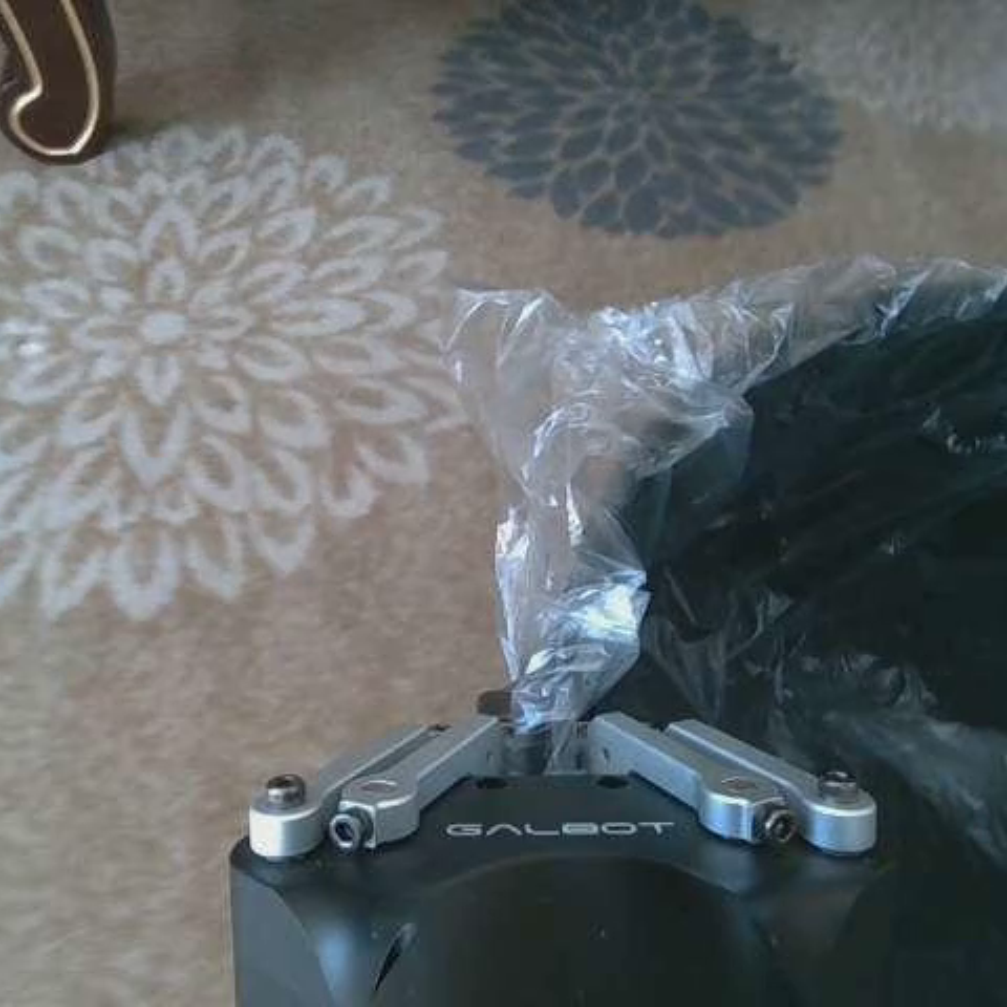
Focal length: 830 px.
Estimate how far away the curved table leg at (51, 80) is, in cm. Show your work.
Real span ~ 8.0 cm
Edge pixels: (3, 80), (112, 80)
Apparent span = 112 - 3 = 109 px
Distance = focal length * real span / apparent span = 830 * 8.0 / 109 = 60.9 cm
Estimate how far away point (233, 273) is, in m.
0.616
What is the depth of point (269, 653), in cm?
47.0
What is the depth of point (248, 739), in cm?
44.4
